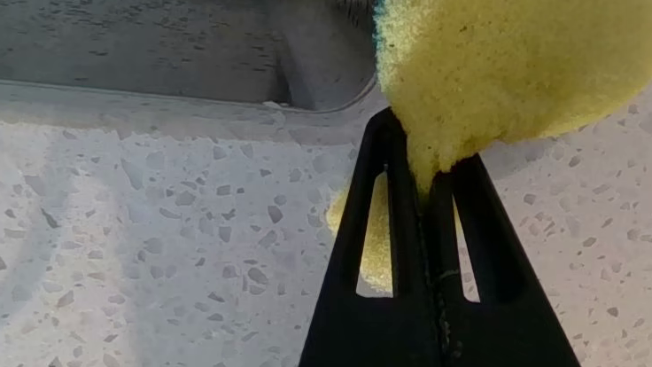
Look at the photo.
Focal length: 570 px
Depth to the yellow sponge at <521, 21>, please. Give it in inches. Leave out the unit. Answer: 4.3
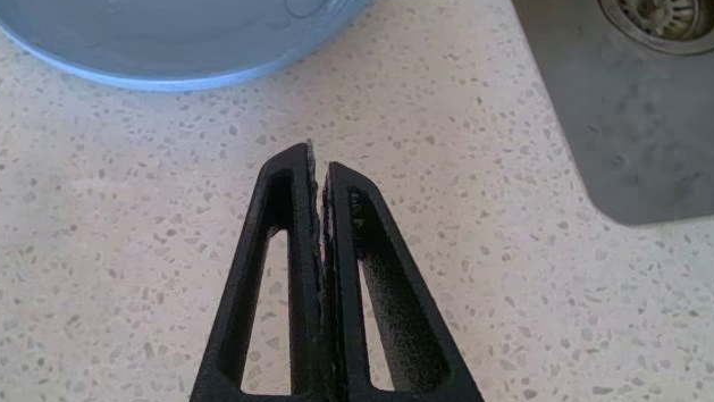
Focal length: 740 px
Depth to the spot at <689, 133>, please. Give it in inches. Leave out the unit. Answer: 24.2
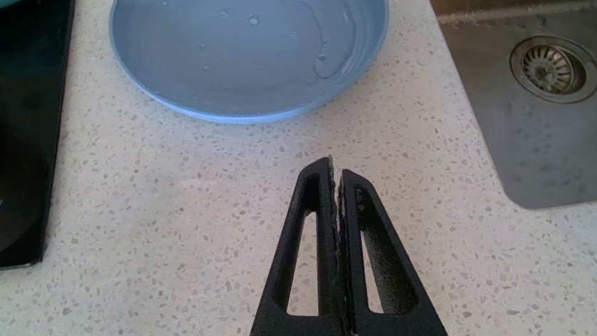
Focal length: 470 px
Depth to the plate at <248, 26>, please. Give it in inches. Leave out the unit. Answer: 14.9
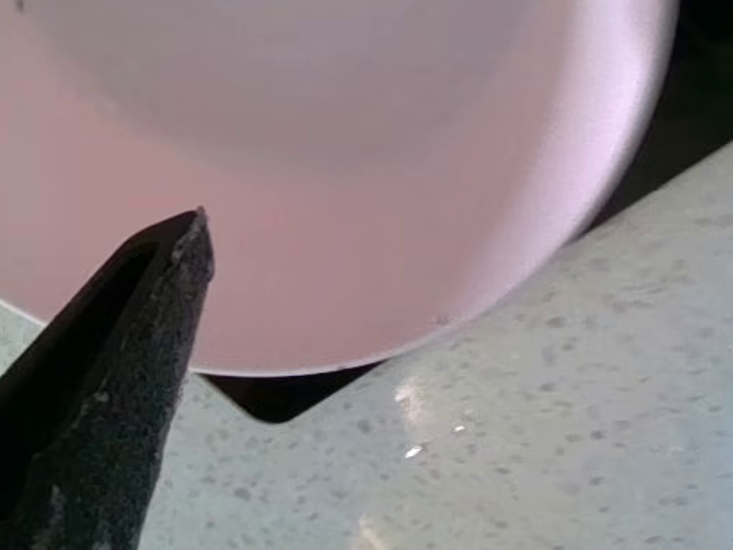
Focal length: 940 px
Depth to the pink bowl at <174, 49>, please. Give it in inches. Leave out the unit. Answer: 7.1
